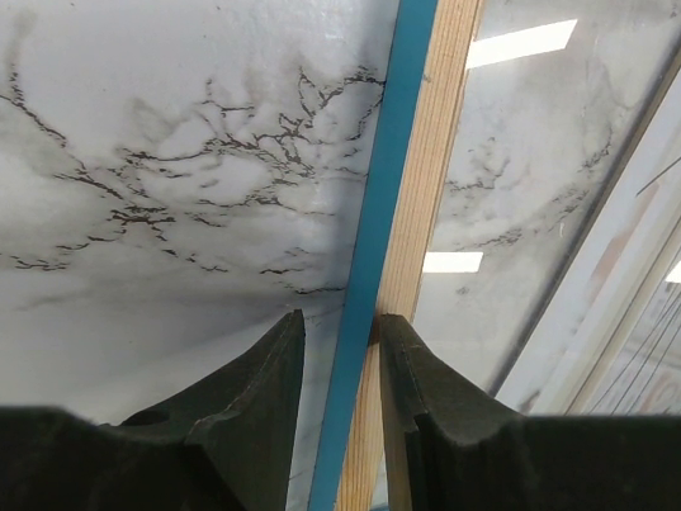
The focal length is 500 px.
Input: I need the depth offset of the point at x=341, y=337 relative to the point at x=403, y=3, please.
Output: It's 1.1 inches farther away.
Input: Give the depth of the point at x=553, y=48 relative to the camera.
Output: Maybe 6.5 inches.
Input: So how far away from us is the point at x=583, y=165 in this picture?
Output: About 7.5 inches.
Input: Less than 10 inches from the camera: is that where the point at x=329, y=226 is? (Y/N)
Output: Y
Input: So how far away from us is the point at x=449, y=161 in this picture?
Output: I'd say 6.0 inches.
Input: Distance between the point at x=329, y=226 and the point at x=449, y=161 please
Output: That's roughly 1.7 inches.
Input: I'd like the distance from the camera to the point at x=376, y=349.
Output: Looks like 6.3 inches.
